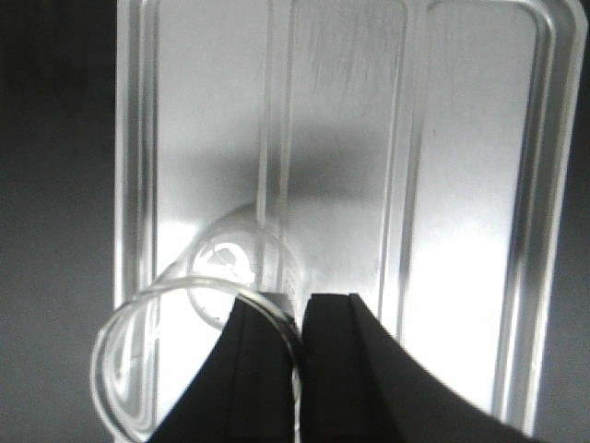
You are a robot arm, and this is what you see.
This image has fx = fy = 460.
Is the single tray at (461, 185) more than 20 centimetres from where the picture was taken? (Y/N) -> N.
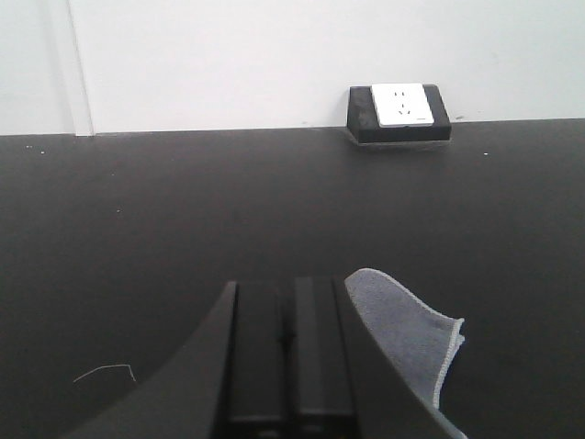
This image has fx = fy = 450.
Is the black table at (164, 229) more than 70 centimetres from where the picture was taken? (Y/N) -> N.
